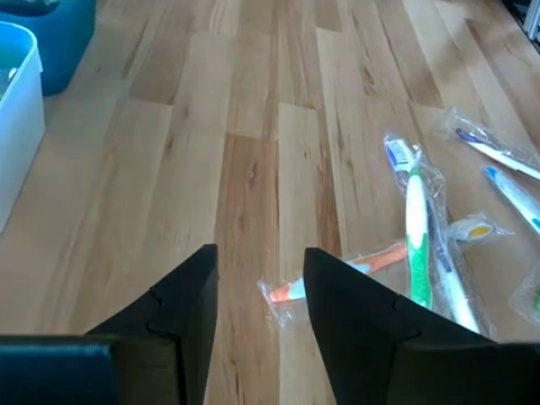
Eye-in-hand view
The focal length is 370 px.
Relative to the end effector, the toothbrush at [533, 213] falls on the right.
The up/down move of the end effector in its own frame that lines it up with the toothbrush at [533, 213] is 5.0 cm down.
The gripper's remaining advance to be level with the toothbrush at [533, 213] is 17.8 cm.
